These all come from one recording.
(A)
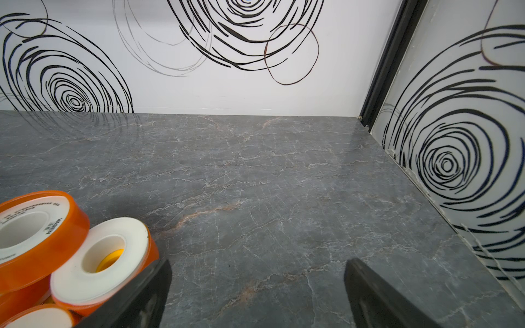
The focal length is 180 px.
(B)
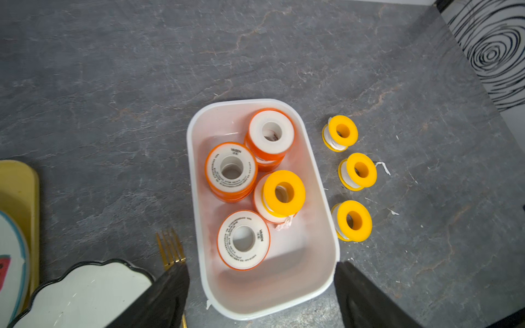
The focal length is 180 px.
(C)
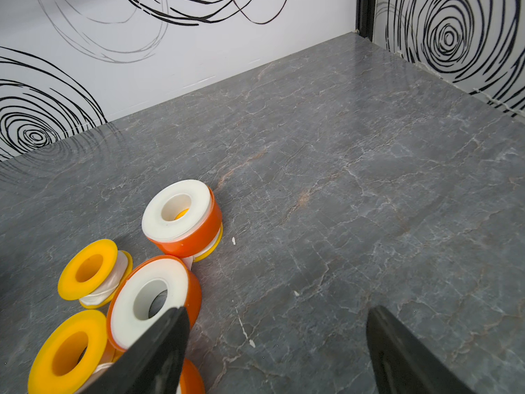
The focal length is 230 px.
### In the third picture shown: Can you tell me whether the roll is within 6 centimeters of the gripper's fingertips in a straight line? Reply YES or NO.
NO.

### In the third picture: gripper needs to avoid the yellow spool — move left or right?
Right.

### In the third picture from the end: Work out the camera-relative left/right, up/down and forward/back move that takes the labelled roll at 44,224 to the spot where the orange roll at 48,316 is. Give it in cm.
1.1 centimeters to the right, 6.4 centimeters down, 0.7 centimeters back.

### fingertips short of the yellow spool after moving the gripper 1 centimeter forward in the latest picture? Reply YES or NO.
YES.

